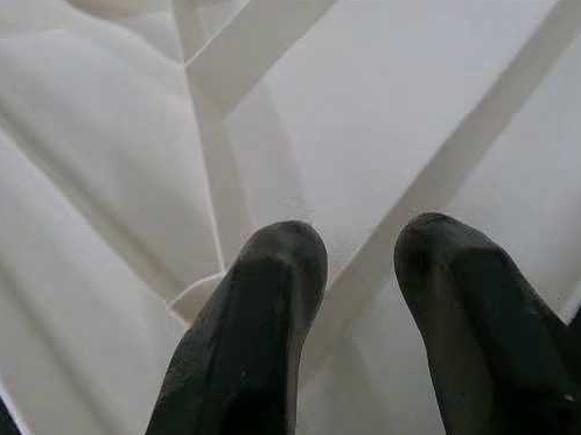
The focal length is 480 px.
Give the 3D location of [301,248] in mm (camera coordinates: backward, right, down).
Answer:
(-83, 2, 5)

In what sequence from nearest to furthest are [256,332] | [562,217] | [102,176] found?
1. [256,332]
2. [562,217]
3. [102,176]

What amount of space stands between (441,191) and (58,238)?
0.122m

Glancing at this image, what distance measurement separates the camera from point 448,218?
0.303 feet

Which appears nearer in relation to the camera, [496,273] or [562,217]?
[496,273]

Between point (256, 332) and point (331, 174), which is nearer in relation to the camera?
point (256, 332)

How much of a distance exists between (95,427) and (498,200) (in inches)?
4.67

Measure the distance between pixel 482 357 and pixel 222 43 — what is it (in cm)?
13.9

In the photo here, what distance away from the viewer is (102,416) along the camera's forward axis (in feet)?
0.413

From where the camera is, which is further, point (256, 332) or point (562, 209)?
point (562, 209)

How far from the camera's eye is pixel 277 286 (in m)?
0.071

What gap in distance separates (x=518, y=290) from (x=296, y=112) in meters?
0.113

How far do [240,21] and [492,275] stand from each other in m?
0.133

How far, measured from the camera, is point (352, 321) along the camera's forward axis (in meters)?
0.114

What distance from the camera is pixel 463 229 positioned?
0.085 m

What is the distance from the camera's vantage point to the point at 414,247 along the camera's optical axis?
87mm

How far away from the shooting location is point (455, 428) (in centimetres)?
7.0

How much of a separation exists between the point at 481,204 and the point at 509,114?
29 millimetres

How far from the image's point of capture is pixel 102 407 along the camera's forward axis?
0.128 m

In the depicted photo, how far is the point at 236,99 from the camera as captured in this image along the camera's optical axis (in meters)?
0.171

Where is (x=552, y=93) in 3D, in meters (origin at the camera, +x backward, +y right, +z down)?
(-0.132, 0.076, -0.036)

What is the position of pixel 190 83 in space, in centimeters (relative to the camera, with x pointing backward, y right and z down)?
(-16.2, -3.3, -4.5)

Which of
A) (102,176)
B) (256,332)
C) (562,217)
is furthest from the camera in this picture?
(102,176)
